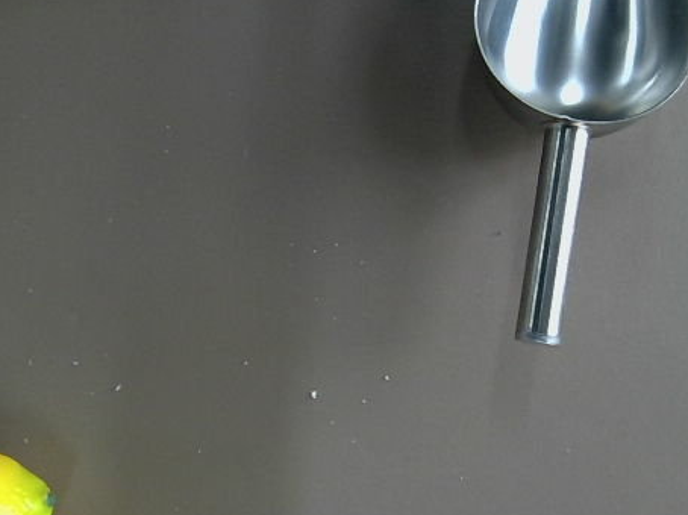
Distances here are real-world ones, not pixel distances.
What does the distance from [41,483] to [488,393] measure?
21.8 centimetres

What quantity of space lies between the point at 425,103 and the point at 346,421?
0.162 metres

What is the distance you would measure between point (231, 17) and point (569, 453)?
0.272 meters

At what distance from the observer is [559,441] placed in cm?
34.0

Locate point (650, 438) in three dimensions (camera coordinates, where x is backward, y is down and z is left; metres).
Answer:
(-0.338, 0.089, -0.152)

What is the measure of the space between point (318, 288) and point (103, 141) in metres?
0.129

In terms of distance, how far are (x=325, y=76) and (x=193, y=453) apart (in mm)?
198

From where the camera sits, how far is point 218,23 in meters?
0.353

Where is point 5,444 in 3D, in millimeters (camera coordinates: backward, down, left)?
(-352, 94, 170)

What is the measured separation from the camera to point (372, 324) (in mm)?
346

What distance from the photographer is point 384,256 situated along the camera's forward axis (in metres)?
0.346

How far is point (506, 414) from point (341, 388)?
0.272ft

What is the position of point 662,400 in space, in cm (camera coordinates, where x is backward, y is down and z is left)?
(-33.8, 7.1, -15.7)

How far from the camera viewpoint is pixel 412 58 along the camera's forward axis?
348mm

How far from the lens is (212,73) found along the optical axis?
1.156ft

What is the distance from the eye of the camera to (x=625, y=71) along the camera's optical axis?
31.7 cm

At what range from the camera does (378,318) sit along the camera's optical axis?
0.345 m

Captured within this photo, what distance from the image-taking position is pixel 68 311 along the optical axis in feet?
1.156
